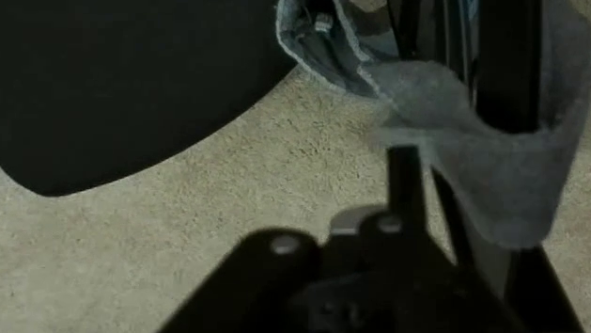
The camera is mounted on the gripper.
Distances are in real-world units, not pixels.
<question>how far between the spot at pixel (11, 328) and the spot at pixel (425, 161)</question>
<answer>Approximately 154.8cm</answer>
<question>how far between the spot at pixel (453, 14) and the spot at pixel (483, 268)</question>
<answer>Approximately 8.5cm</answer>
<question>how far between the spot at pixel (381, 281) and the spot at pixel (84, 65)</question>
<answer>Approximately 57.5cm</answer>
